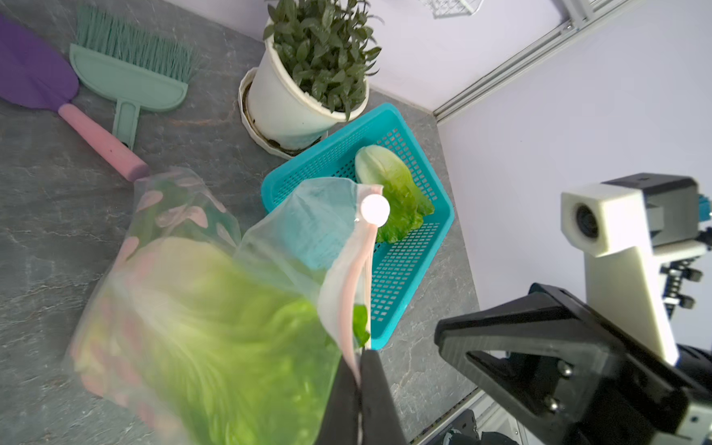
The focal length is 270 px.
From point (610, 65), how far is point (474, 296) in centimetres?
58.7

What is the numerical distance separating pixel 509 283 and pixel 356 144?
560mm

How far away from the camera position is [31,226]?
0.879ft

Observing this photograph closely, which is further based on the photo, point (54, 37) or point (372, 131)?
point (372, 131)

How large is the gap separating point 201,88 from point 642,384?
0.528m

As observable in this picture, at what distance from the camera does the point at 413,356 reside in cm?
55.6

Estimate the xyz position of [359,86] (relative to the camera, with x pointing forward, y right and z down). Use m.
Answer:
(0.379, 0.004, -0.180)

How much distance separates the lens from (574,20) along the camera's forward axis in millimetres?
591

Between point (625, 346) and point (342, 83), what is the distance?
350 millimetres

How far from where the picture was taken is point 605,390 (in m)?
0.134

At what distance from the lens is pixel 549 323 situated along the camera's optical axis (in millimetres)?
145

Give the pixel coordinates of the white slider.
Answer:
[374,209]

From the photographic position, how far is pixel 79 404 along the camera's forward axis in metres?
0.264

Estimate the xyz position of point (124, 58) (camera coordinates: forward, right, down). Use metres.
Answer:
(0.343, -0.302, -0.200)

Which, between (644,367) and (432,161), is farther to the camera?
(432,161)

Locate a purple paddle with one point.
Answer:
(19, 62)

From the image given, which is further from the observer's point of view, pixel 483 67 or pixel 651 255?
pixel 483 67

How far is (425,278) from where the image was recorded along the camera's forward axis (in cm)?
63.6

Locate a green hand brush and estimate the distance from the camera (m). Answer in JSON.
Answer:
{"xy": [128, 74], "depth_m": 0.344}

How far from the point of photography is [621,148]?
58.8 centimetres
